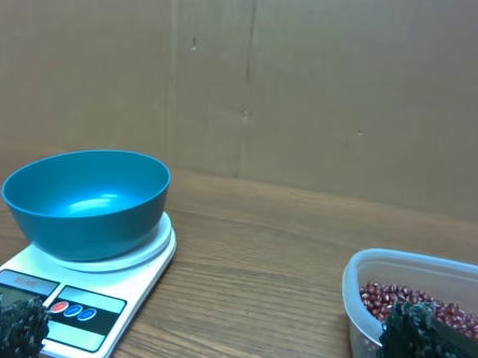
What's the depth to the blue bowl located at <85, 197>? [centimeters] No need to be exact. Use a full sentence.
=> Seen from the camera, the blue bowl located at <85, 197> lies at a depth of 44 cm.
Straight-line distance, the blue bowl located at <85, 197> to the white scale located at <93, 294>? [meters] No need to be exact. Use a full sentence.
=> The vector from the blue bowl located at <85, 197> to the white scale located at <93, 294> has a length of 0.15 m.
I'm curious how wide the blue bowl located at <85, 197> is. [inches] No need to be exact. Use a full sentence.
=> The blue bowl located at <85, 197> is roughly 5 in across.
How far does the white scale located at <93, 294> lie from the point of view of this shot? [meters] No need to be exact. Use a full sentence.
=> The white scale located at <93, 294> lies at roughly 0.33 m from the camera.
